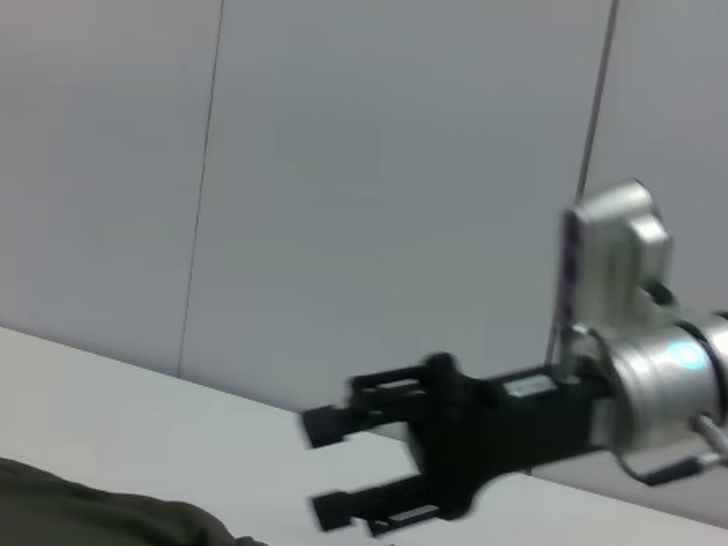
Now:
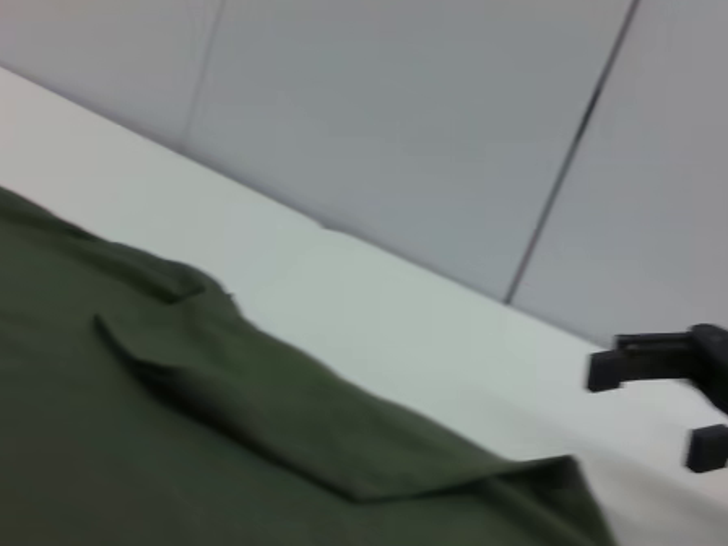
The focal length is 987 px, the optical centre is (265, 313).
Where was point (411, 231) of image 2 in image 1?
hidden
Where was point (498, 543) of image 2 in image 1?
out of view
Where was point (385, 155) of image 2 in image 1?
[376, 348]
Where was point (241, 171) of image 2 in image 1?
[239, 386]
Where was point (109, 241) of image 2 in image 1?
[114, 494]
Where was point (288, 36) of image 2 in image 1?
[262, 253]
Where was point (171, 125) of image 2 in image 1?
[165, 353]
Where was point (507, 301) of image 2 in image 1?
[527, 473]
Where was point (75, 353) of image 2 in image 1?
out of view
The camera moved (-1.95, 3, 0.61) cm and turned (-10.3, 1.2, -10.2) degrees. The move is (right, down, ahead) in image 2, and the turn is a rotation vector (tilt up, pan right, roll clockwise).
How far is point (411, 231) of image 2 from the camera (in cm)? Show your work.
Match in image 1: hidden, so can't triangulate
Estimated depth: about 93.6 cm
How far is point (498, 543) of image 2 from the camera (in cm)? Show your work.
Match in image 1: out of view, so can't triangulate
Estimated depth: about 46.1 cm
